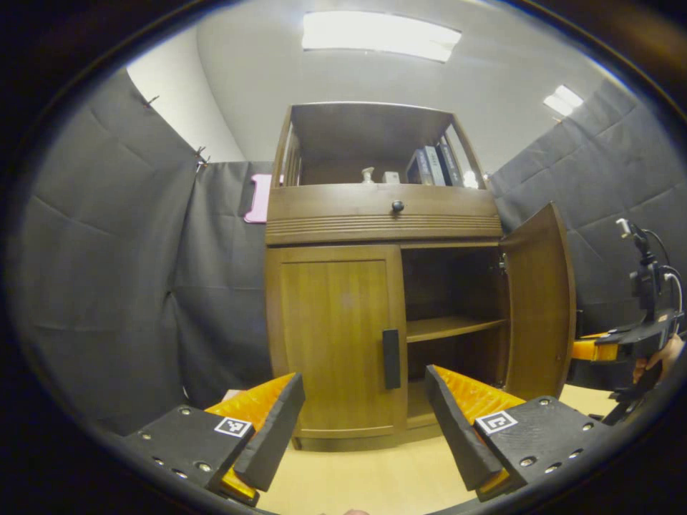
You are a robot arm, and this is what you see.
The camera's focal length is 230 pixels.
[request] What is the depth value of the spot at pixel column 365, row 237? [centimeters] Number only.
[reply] 48.8
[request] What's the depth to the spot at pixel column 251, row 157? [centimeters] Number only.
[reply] 264.0
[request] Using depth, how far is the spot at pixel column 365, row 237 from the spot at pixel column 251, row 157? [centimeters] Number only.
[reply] 291.4
